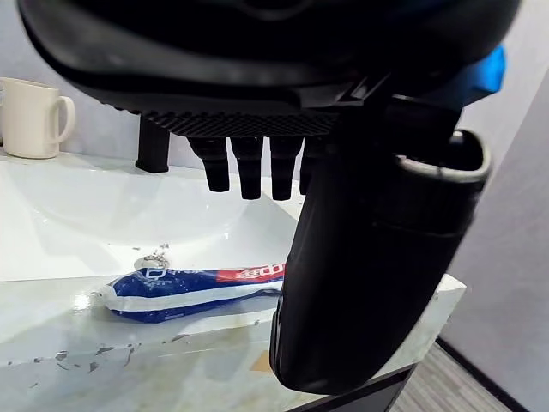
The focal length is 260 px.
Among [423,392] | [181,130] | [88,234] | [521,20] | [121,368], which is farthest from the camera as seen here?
[423,392]

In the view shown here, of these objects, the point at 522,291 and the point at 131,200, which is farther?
the point at 522,291

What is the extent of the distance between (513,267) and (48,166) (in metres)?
1.677

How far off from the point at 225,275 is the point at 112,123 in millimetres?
465

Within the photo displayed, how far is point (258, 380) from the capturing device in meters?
0.230

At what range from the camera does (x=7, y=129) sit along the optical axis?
384 mm

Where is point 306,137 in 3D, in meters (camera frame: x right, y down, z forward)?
(0.007, -0.028, 0.094)

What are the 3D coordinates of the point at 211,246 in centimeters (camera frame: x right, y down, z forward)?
(-15.8, 6.1, 53.7)

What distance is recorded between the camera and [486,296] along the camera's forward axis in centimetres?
133.8

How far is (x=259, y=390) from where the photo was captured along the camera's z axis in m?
0.237

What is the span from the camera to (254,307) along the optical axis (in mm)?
216

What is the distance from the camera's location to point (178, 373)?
0.185 metres

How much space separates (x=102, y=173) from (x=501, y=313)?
1690mm

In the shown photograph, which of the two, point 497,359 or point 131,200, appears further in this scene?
point 497,359

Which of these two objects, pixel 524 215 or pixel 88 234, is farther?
pixel 524 215

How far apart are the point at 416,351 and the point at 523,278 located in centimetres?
121.9

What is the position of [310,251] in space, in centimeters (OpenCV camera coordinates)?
(0.5, 0.8, 6.0)

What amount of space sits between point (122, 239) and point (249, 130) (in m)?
0.490

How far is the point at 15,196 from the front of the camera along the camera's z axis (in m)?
0.381

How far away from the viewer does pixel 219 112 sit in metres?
0.063

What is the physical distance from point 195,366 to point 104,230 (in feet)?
1.234

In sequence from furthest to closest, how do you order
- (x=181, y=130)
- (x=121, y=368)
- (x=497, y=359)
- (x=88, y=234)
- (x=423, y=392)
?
(x=497, y=359), (x=423, y=392), (x=88, y=234), (x=121, y=368), (x=181, y=130)

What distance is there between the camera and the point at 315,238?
5.8 centimetres
